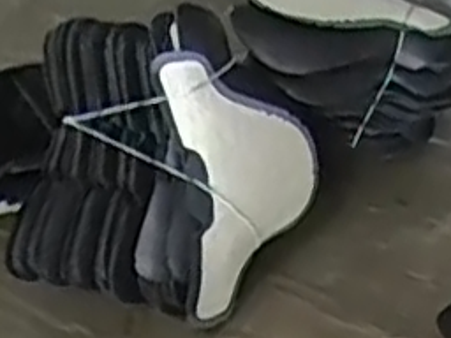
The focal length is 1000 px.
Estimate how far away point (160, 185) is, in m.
0.470
